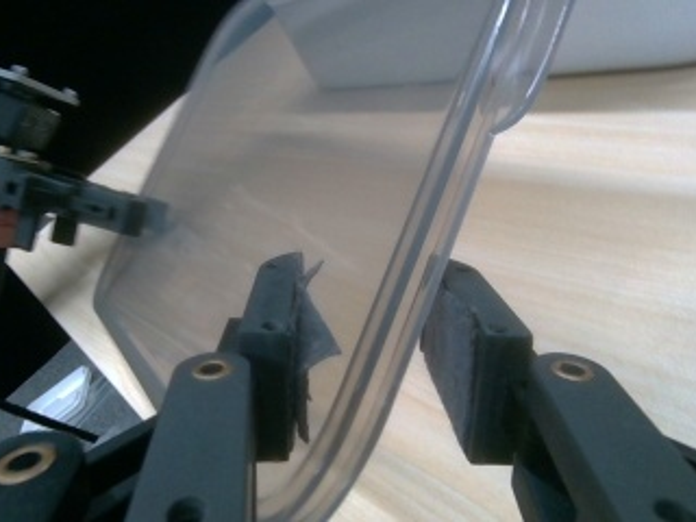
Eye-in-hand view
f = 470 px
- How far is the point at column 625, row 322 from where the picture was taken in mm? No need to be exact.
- 163mm
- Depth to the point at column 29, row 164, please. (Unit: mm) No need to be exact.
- 293mm
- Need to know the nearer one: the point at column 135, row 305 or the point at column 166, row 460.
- the point at column 166, row 460
